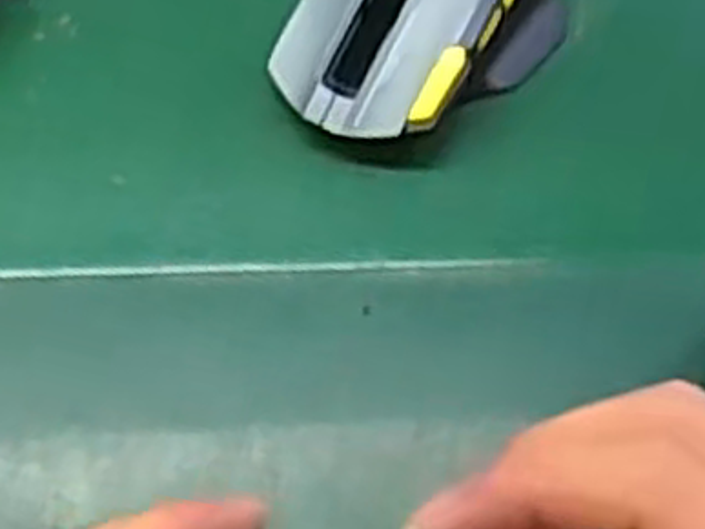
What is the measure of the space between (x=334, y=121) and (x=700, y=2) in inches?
5.28

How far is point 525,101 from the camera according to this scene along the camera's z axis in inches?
17.55

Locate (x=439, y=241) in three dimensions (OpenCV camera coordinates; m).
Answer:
(0.028, -0.007, 0.430)

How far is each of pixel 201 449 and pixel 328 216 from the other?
90 millimetres

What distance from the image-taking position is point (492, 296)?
0.408m

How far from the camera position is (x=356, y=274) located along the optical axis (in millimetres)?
416

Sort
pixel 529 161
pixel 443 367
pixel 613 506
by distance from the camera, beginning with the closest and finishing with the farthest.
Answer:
pixel 613 506 → pixel 443 367 → pixel 529 161

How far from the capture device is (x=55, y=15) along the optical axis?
1.524 ft

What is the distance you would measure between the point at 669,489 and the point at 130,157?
265 mm

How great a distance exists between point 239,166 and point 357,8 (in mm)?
64

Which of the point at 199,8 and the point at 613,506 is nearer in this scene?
the point at 613,506

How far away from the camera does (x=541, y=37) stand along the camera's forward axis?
452 millimetres

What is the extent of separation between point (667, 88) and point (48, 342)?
21.1 centimetres

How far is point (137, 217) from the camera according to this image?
0.436m

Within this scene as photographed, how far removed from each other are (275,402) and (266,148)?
9.2 cm

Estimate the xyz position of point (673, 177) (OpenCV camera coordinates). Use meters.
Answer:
(0.101, -0.027, 0.424)

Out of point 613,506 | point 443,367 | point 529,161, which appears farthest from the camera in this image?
point 529,161

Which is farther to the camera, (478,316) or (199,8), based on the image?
(199,8)

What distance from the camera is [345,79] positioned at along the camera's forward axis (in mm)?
427

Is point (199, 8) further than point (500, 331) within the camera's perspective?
Yes

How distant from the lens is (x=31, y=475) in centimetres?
38.5

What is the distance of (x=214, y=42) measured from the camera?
463mm

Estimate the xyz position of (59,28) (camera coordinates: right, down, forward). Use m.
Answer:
(-0.098, -0.079, 0.463)
